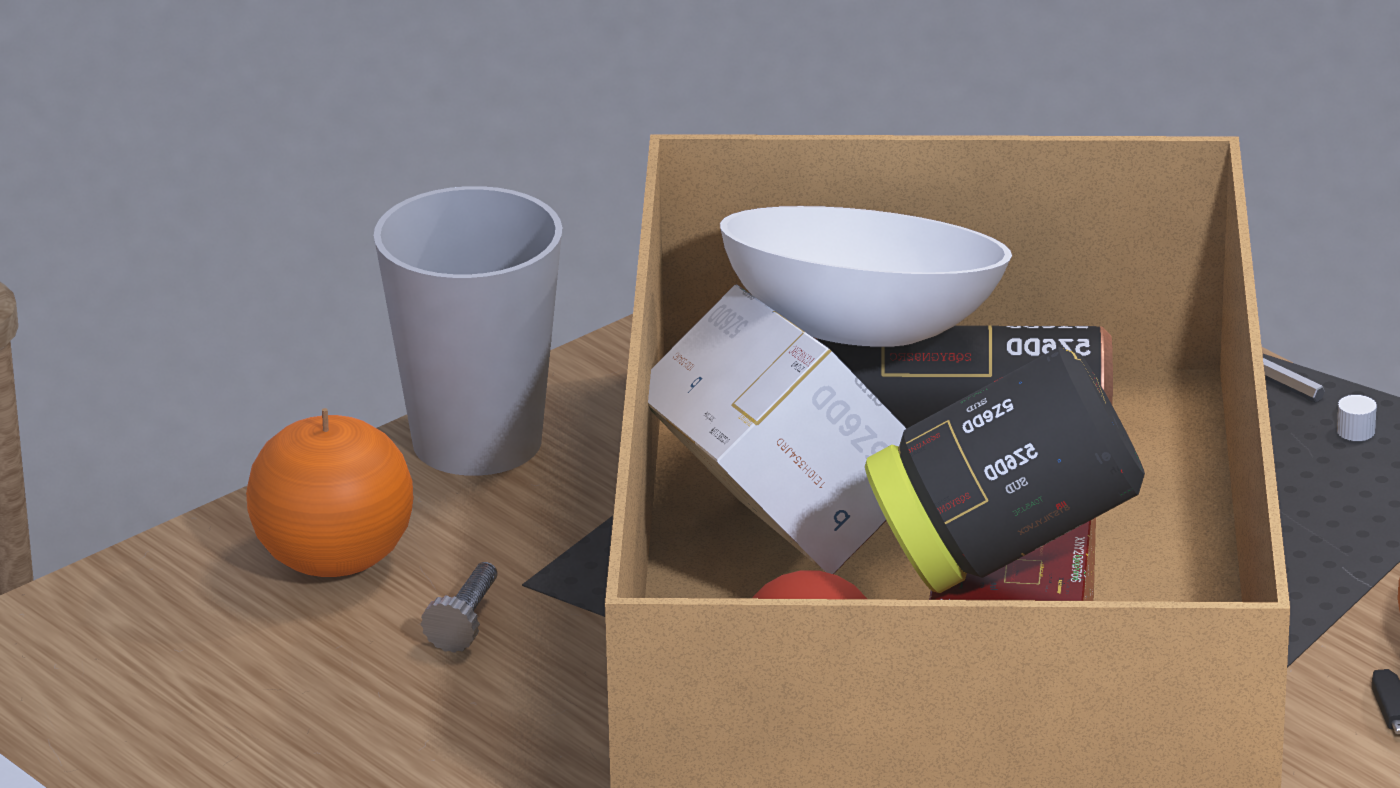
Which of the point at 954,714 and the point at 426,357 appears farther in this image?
the point at 426,357

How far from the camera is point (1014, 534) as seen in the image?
2.037 metres

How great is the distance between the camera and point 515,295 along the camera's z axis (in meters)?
2.249

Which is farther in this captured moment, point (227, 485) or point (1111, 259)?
point (227, 485)

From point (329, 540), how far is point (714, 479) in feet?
0.616

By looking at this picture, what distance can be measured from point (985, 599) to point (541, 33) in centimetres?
271.1

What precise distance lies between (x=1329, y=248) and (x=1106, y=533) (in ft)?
7.099

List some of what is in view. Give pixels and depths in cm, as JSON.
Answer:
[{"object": "cap", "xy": [1356, 418], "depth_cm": 230.7}, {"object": "bowl", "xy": [857, 297], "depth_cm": 218.9}]

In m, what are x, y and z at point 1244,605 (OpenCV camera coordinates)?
(0.207, 0.080, 1.982)

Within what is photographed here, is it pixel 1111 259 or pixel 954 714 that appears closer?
pixel 954 714

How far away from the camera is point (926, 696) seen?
200.7cm

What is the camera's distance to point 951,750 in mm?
2019

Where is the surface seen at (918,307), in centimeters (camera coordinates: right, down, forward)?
(9.2, -3.6, 219.6)

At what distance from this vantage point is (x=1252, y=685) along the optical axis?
1998mm

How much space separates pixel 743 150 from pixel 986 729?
15.48 inches

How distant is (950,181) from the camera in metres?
2.318

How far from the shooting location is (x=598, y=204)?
445.8 centimetres

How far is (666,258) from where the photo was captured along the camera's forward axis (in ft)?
7.688
